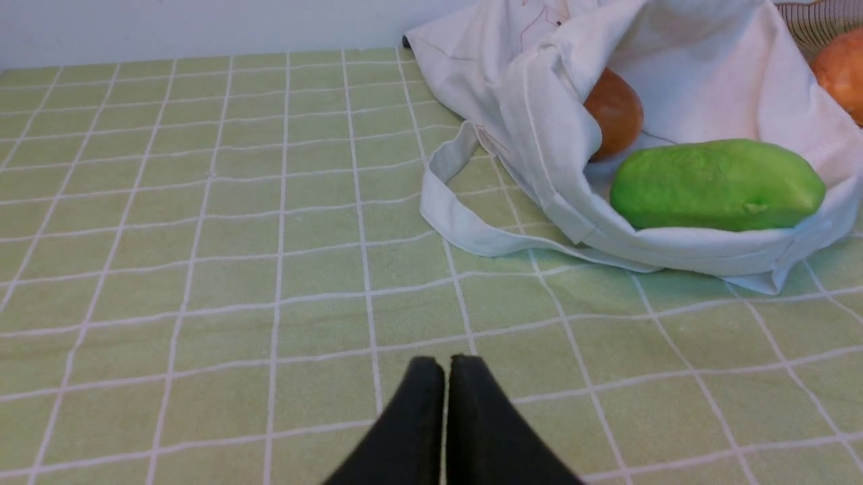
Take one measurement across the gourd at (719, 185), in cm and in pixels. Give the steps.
Physical size: about 10.8 cm
Edges: (611, 185), (824, 185)
Size in pixels = 824 - 611 = 213 px
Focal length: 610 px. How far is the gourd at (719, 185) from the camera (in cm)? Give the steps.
Distance from the camera = focal length * physical size / size in pixels = 610 * 10.8 / 213 = 30.9 cm
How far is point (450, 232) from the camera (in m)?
0.343
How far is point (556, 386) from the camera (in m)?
0.275
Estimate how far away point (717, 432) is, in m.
0.257
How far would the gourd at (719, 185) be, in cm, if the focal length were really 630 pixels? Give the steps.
Distance from the camera = focal length * physical size / size in pixels = 630 * 10.8 / 213 = 31.9 cm
